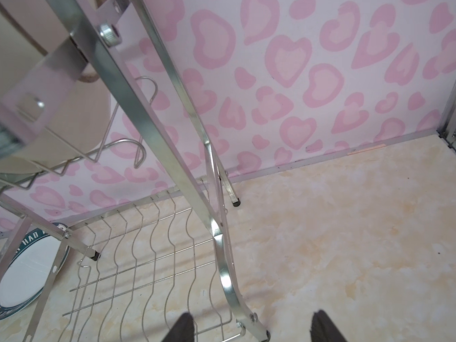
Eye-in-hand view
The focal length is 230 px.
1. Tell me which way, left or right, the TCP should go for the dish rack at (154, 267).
left
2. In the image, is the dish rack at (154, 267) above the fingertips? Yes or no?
yes
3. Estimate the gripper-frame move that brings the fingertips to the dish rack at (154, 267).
17.3 cm left, then 21.0 cm down, then 25.8 cm forward
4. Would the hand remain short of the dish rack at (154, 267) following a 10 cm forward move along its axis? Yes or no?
yes
